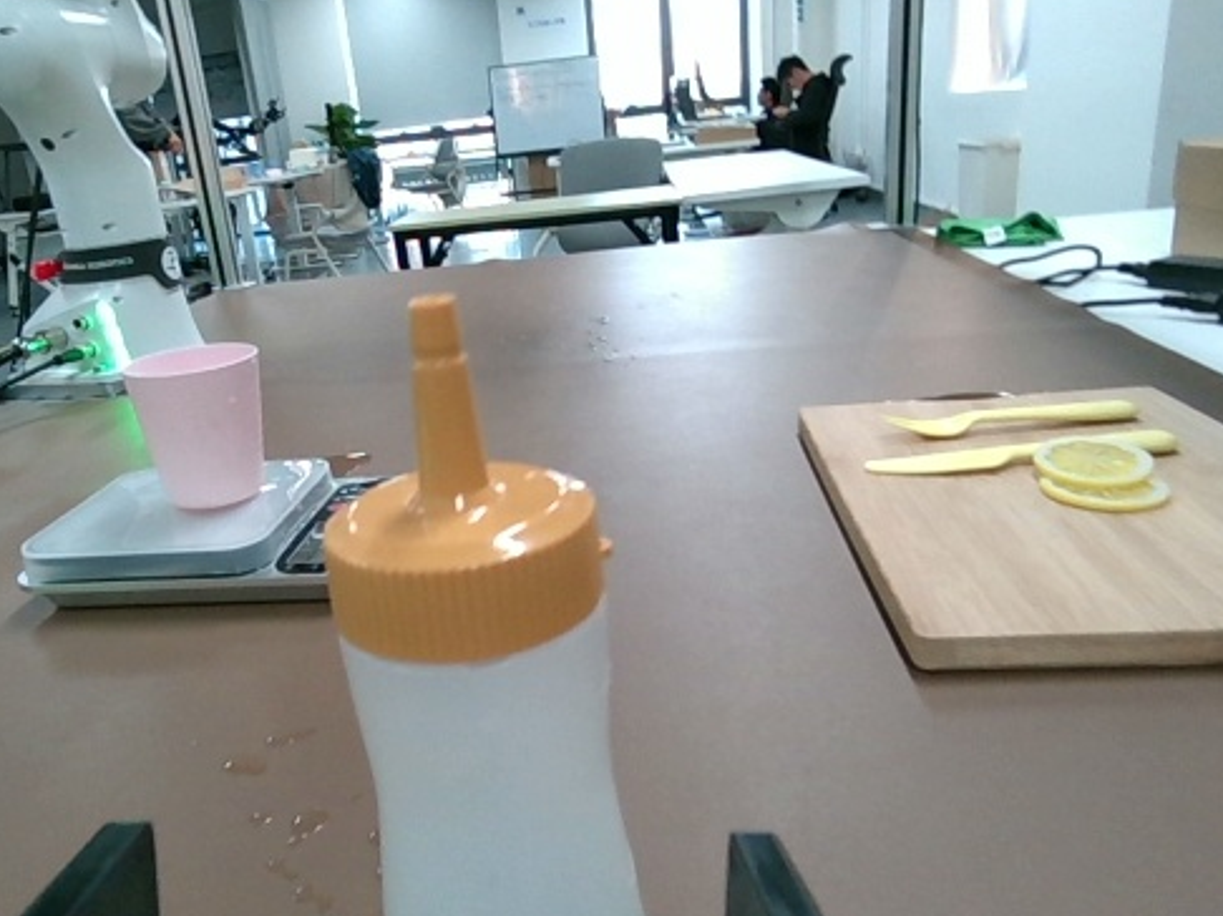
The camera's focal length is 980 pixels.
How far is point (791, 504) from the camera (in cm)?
57.4
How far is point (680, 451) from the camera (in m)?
0.687
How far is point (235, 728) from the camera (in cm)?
41.6
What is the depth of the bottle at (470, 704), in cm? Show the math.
Physical span ~ 4.9 cm
Edge pixels: (359, 719), (608, 687)
Apparent span = sqrt((608 - 359)**2 + (719 - 687)**2) = 251 px
Depth = focal length * physical span / apparent span = 980 * 4.9 / 251 = 19.1 cm
